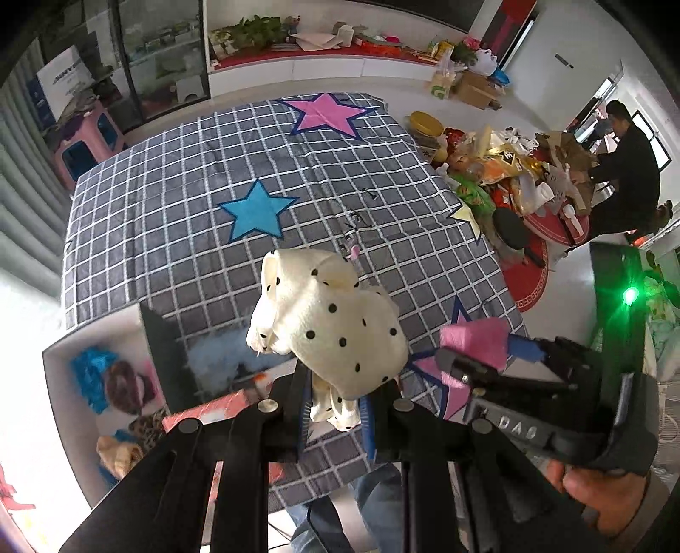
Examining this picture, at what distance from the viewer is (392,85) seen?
164.6 cm

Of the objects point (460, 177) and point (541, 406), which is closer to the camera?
point (541, 406)

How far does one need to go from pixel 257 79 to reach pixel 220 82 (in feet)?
0.826

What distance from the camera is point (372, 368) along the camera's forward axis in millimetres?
75

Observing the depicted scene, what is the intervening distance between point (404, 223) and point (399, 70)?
2062 mm

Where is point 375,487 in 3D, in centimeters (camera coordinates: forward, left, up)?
(40.4, -8.3, -38.9)

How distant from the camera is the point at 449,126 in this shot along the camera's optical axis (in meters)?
1.580

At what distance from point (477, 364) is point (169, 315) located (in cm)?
37.1

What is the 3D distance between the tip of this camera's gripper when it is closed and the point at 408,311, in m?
0.283

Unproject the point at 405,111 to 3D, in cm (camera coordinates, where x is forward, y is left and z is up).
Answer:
(151.5, -52.2, 129.4)

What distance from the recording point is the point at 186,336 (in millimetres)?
317

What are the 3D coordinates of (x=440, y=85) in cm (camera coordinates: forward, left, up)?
(165.4, -95.3, 182.7)

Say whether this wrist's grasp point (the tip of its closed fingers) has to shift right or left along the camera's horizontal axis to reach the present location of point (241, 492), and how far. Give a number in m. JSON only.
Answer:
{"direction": "left", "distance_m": 0.019}

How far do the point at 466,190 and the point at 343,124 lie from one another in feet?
1.231

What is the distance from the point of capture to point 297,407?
0.077m

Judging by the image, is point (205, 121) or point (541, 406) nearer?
point (541, 406)

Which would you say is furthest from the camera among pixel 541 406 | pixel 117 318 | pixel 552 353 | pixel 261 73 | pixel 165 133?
pixel 261 73

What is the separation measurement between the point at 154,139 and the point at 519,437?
28.34 inches

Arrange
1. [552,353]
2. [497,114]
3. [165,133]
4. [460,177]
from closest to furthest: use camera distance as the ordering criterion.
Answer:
[552,353] → [165,133] → [460,177] → [497,114]

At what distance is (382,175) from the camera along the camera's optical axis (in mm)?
475

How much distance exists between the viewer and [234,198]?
15.87 inches

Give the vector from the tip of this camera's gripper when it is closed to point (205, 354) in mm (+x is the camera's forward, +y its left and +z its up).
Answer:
(142, 149, -41)

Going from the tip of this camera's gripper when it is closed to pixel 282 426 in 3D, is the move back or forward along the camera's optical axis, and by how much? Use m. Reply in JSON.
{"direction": "back", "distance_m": 0.059}

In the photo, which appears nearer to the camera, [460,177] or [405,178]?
[405,178]

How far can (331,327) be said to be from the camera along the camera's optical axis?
0.070m

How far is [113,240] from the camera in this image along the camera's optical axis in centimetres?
33.4

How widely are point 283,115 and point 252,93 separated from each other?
1.261 m
